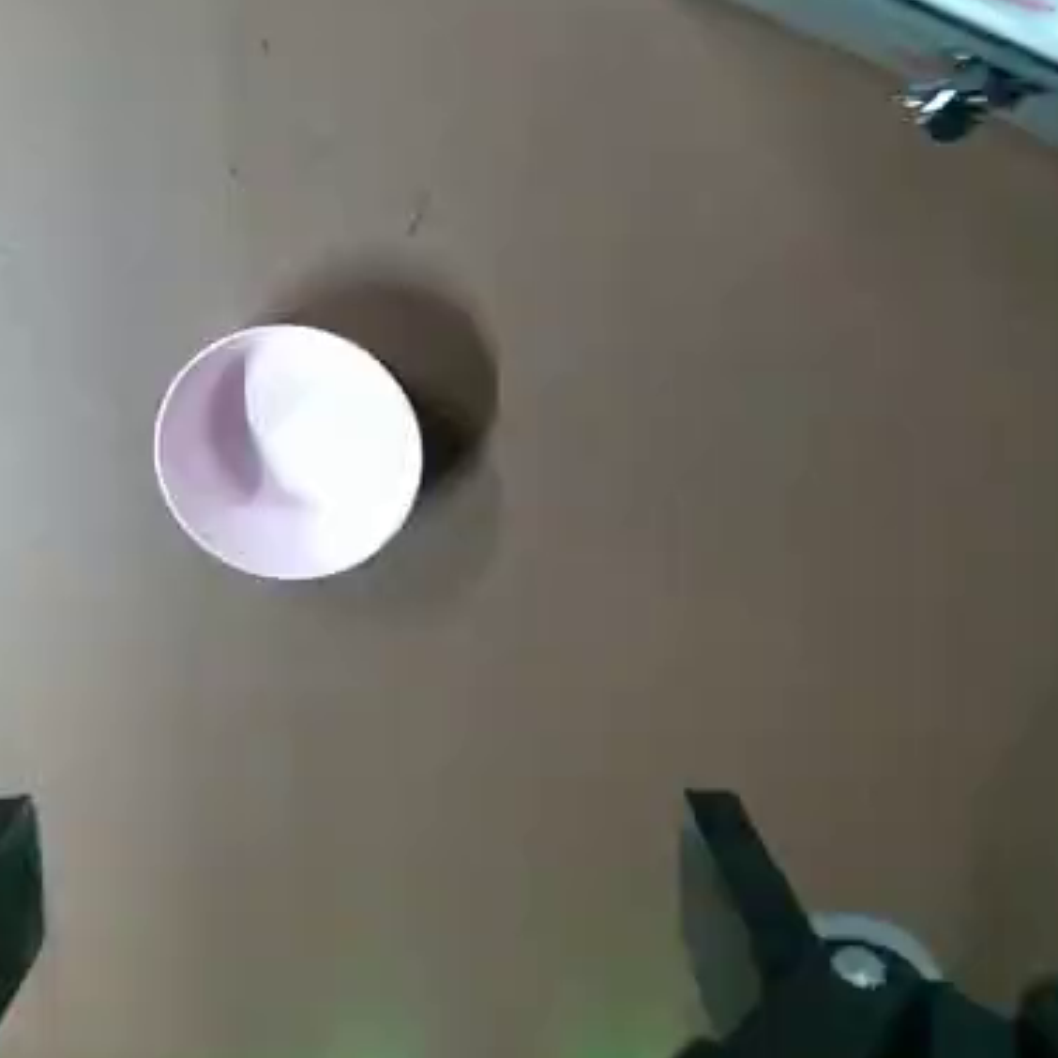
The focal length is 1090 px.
Find the distance between the pink bowl seen at (291, 448) and the camera. Give it in centimetres. Reply in plain English.
The distance between the camera and the pink bowl seen at (291, 448) comes out to 53 centimeters.

Can I get the width of the pink bowl seen at (291, 448)? Give it in centimetres. Reply in plain English.
The width of the pink bowl seen at (291, 448) is 12 centimeters.

